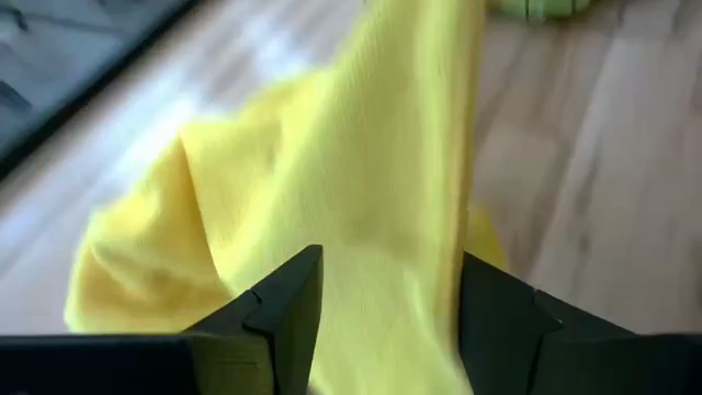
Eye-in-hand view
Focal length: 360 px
| end effector to the hanging yellow cloth at column 373, row 219 axial (m) | 0.034 |
